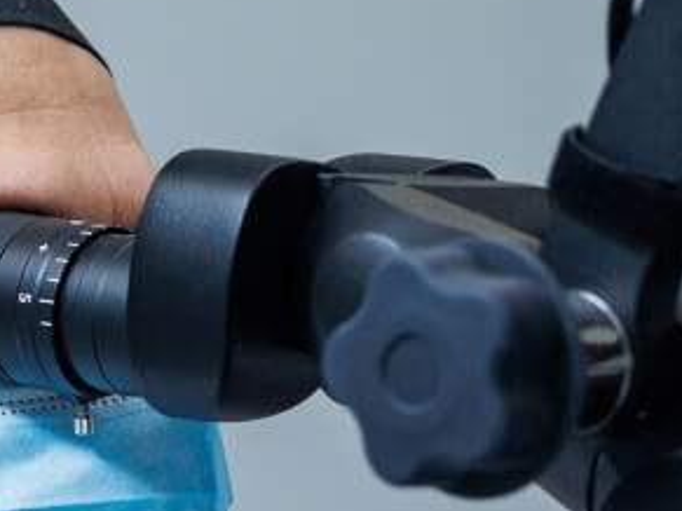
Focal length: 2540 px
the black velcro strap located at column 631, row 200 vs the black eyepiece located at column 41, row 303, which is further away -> the black eyepiece
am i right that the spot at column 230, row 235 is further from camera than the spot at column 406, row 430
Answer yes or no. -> yes
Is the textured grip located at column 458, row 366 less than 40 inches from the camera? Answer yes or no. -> yes
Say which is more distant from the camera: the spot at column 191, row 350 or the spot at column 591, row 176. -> the spot at column 191, row 350
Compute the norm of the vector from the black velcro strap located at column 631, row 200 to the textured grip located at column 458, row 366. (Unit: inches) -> 2.8 inches
